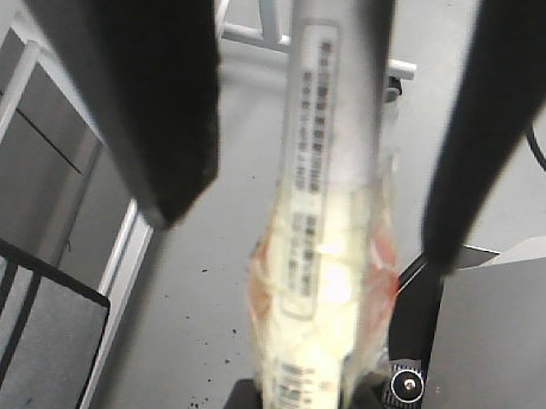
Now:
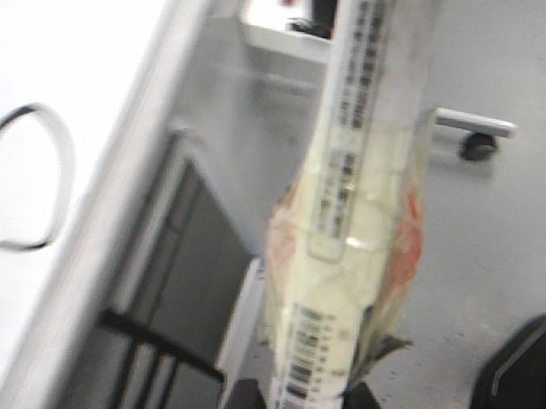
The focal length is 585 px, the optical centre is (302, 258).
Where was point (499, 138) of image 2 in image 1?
[404, 80]
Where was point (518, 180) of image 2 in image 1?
[420, 120]
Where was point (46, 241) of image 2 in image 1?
out of view
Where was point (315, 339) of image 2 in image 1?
moved
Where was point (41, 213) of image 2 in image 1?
out of view
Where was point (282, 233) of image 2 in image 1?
moved
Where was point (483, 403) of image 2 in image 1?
hidden
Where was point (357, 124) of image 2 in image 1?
moved
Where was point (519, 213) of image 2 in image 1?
[420, 152]
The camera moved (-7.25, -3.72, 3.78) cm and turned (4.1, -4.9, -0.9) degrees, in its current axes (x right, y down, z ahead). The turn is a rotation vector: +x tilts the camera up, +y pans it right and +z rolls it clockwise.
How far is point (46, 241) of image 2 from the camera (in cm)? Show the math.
Match in image 1: out of view, so can't triangulate
Estimated depth ≈ 24.7 cm
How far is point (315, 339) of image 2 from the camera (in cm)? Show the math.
Match in image 1: it moved, so can't triangulate
Estimated depth ≈ 9.3 cm
